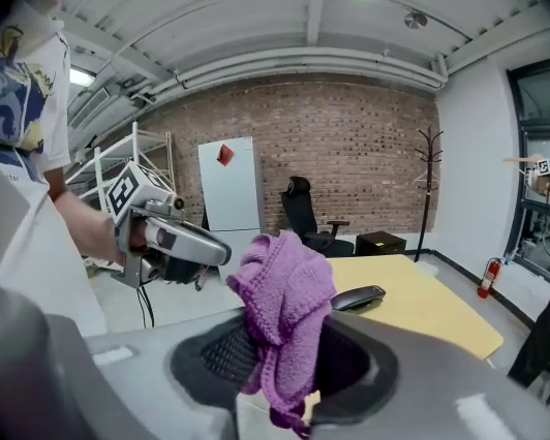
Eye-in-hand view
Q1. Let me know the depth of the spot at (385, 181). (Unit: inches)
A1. around 69.8in

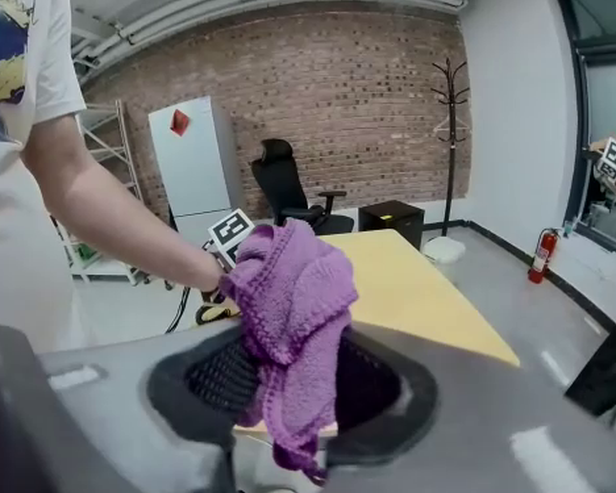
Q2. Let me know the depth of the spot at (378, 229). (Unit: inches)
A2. around 59.4in

